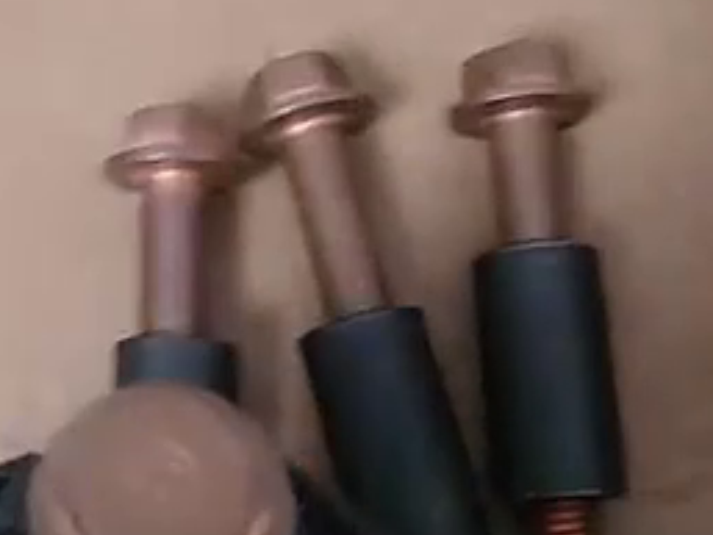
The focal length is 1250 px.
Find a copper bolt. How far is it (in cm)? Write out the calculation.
Position in the image: (301, 106)
Edges: (304, 54), (322, 297)
Size in pixels = sqrt((322 - 304)^2 + (297 - 54)^2) = 244 px
Real size: about 3.5 cm
Depth = focal length * real size / size in pixels = 1250 * 3.5 / 244 = 17.9 cm
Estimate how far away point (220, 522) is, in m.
0.106
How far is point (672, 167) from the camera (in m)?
0.184
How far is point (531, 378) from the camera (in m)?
0.165
